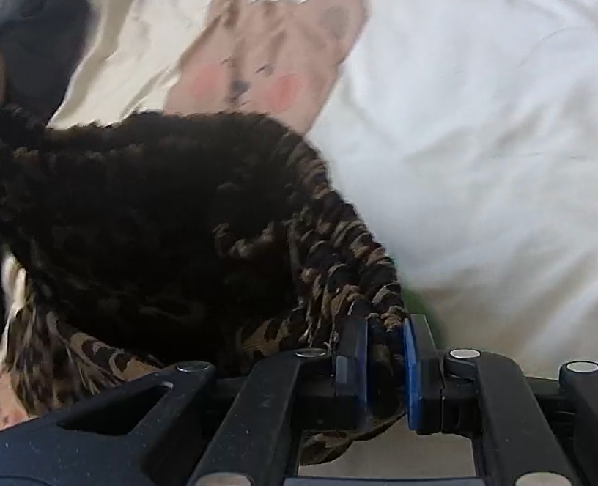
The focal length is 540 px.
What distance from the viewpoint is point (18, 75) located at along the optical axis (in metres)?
0.63

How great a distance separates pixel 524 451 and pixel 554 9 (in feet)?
0.98

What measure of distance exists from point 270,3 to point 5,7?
1.449 ft

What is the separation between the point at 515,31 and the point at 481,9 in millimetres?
35

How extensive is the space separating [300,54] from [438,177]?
17.4 cm

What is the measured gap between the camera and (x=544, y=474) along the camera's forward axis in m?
0.06

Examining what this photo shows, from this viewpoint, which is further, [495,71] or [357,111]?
[357,111]

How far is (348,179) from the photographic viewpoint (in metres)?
0.33

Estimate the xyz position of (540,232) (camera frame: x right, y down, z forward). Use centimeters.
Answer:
(11.5, -0.4, 24.3)

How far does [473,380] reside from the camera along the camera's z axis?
9.5 centimetres

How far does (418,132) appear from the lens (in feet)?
1.01

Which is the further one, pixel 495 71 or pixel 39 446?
pixel 495 71

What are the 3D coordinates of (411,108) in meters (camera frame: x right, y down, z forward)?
(0.068, -0.082, 0.318)

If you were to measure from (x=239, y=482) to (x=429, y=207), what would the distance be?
0.24 metres

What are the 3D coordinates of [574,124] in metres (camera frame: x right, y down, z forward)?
(0.142, -0.061, 0.251)

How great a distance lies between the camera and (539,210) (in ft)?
0.81

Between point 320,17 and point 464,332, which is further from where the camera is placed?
point 320,17

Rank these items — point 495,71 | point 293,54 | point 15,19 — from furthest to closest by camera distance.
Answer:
point 15,19, point 293,54, point 495,71

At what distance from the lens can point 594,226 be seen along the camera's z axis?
0.746ft

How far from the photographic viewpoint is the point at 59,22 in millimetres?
615

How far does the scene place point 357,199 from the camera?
316mm

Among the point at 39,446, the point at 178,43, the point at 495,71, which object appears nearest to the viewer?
the point at 39,446

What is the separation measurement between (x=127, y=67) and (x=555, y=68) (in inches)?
19.29
